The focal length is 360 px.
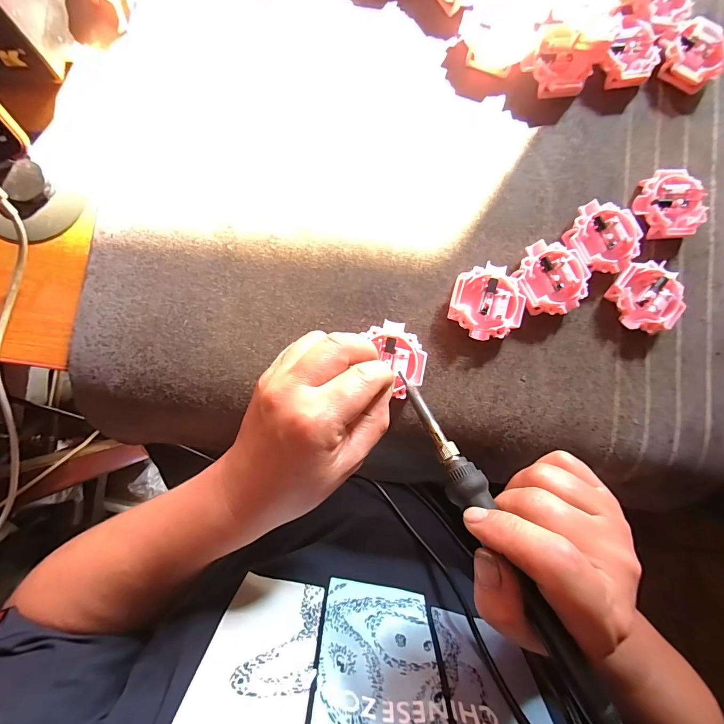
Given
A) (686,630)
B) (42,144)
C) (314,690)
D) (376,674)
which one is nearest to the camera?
(314,690)

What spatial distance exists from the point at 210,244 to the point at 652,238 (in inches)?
13.44

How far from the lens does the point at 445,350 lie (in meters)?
0.267

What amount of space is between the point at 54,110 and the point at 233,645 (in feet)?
1.296

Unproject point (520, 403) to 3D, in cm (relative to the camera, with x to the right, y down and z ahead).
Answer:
(11.8, 3.1, 26.6)

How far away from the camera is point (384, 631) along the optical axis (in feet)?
0.847

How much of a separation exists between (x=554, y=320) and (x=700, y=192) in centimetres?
15.1

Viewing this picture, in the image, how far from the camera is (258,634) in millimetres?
225

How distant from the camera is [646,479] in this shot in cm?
28.9

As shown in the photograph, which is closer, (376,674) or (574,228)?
(376,674)

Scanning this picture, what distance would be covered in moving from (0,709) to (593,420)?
1.292 ft

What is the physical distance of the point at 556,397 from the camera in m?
0.269

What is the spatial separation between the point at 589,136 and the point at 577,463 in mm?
262

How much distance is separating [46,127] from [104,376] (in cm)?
19.6

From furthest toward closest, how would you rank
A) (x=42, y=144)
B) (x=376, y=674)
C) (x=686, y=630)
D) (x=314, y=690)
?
1. (x=686, y=630)
2. (x=42, y=144)
3. (x=376, y=674)
4. (x=314, y=690)

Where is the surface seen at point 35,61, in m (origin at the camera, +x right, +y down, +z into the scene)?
(-0.226, -0.209, 0.248)

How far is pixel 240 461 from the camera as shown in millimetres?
213

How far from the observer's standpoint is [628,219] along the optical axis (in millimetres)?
270

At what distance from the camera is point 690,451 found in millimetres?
275

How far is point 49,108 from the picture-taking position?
26.9 cm

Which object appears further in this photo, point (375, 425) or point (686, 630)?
point (686, 630)

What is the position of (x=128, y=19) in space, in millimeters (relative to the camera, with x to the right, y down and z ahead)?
(-181, -265, 276)
